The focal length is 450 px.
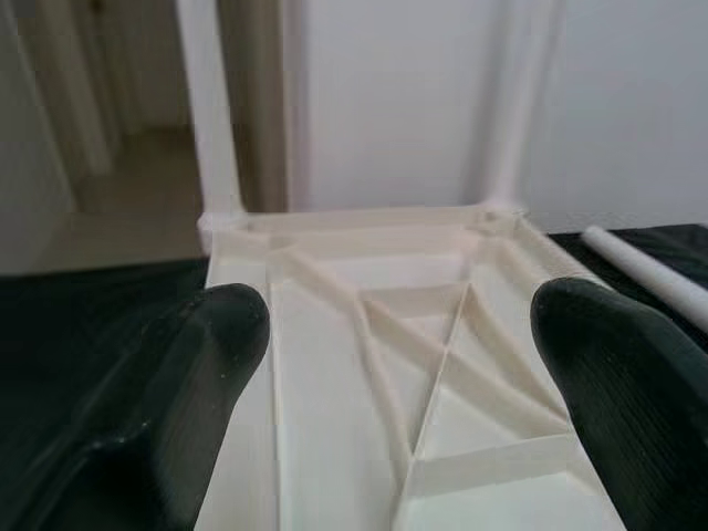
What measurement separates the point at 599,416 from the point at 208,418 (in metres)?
0.066

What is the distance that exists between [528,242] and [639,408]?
490 millimetres

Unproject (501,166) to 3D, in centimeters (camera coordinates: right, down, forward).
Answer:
(18.1, -12.7, 56.3)

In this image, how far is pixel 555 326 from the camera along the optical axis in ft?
0.300

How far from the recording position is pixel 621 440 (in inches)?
2.81

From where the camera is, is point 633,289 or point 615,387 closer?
point 615,387

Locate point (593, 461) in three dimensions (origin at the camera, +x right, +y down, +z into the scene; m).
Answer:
(0.042, 0.035, 0.079)

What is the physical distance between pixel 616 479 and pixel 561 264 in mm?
442

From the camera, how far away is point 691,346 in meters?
0.064

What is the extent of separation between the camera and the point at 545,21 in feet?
1.555

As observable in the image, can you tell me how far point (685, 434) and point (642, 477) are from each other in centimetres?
1.3

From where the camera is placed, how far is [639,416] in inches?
2.64

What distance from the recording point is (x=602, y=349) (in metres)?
0.076

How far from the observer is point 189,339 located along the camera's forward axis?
6.9 cm

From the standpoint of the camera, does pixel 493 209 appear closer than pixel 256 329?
No

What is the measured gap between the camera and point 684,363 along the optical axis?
61mm

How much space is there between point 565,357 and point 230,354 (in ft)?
0.214

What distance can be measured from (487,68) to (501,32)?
0.042m

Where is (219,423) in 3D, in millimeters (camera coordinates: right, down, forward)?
(-24, 27, 77)

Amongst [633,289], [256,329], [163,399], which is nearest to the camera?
[163,399]

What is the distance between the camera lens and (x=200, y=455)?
0.069 m

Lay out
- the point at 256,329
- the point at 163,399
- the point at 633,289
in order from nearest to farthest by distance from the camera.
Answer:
1. the point at 163,399
2. the point at 256,329
3. the point at 633,289

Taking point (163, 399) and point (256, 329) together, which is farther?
point (256, 329)
